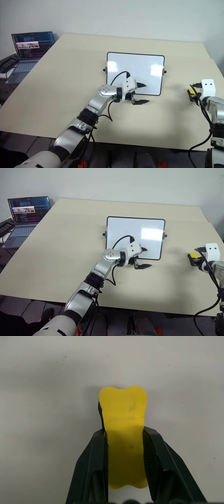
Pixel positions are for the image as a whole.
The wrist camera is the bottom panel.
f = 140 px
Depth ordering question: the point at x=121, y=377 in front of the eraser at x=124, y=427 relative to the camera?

No

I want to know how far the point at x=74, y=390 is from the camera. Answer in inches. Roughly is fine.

4 in

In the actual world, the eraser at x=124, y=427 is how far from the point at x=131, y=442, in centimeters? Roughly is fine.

1 cm

